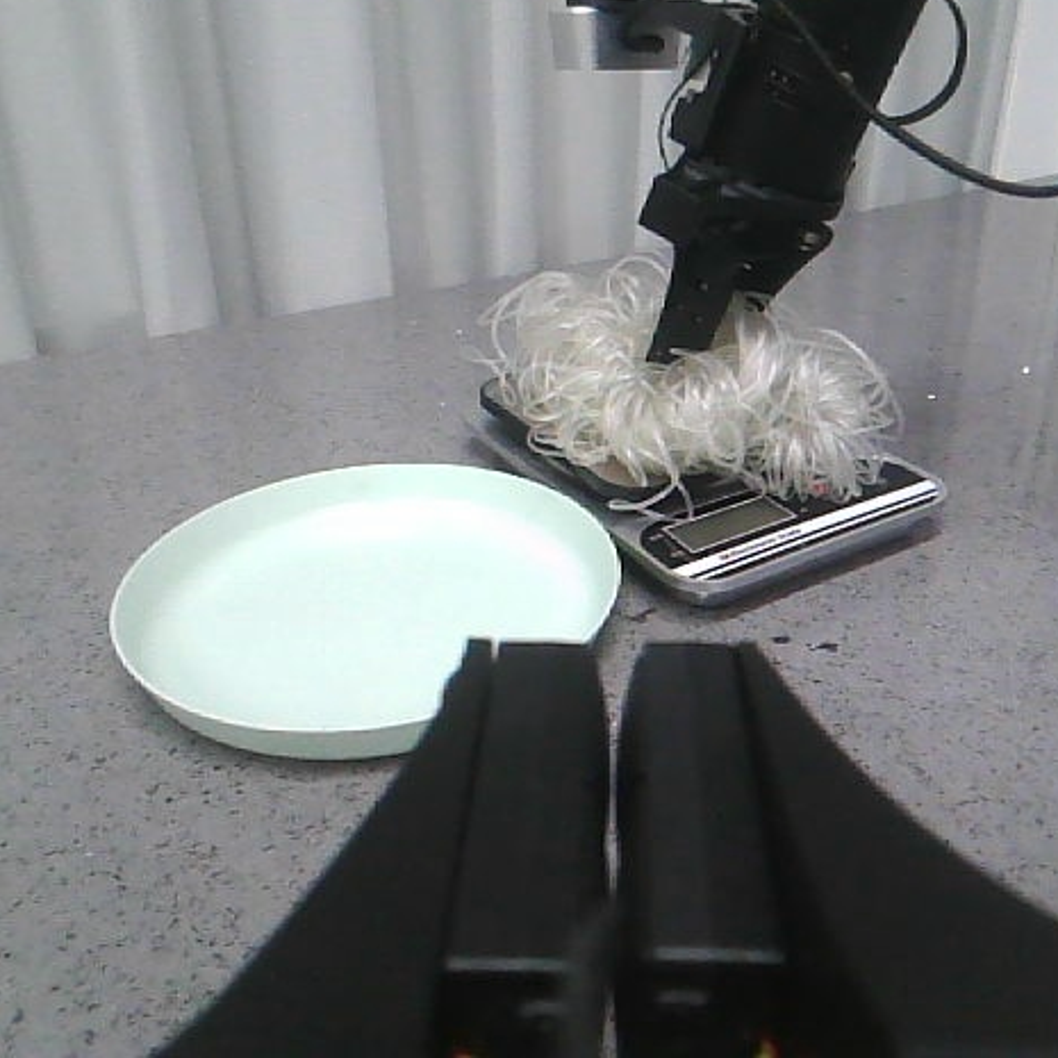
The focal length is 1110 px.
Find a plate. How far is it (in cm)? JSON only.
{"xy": [301, 620], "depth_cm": 42.1}
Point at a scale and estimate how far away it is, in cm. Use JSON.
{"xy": [724, 544], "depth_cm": 44.0}
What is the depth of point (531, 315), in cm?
51.8
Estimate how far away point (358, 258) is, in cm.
78.3
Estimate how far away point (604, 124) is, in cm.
87.6
